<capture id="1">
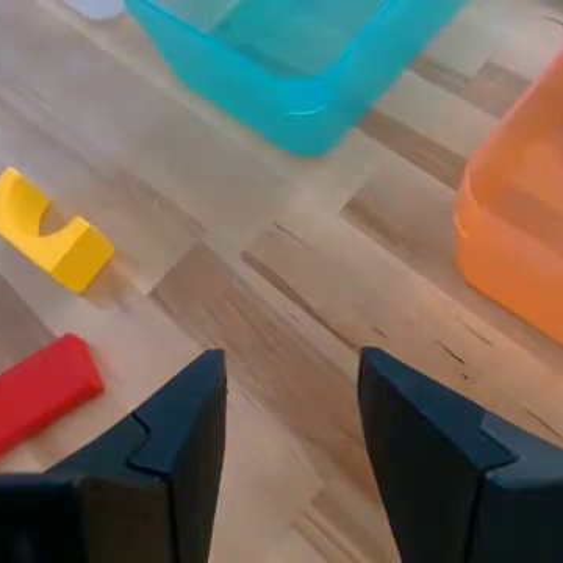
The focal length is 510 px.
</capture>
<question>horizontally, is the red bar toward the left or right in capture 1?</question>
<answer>left</answer>
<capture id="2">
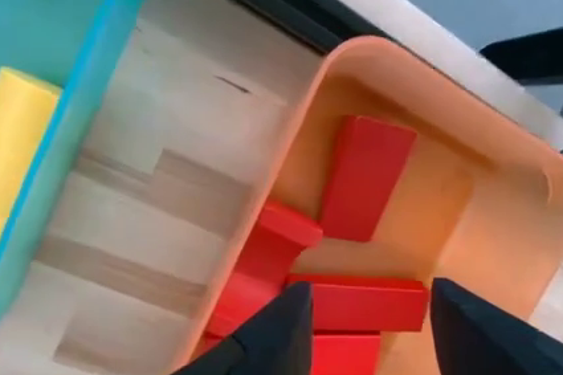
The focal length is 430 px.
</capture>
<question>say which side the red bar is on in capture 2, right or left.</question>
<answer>right</answer>
